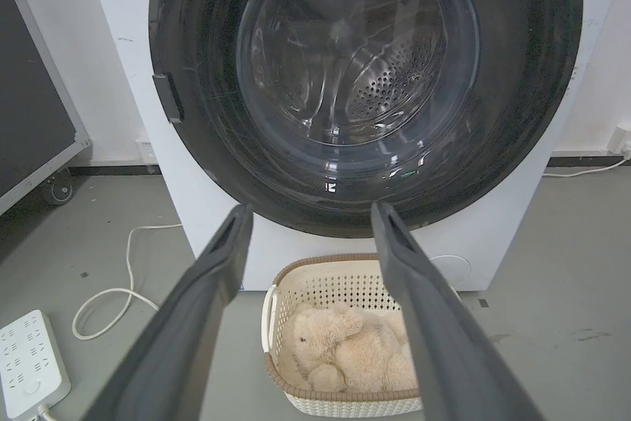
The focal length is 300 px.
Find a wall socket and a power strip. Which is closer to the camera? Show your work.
Wall socket: pixel (628, 132), depth ≈ 94.3 cm
Power strip: pixel (34, 377), depth ≈ 52.7 cm
Compare the depths: 52.7 < 94.3
Closer: power strip
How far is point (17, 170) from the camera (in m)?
0.825
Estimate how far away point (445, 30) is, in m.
0.377
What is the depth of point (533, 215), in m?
0.862
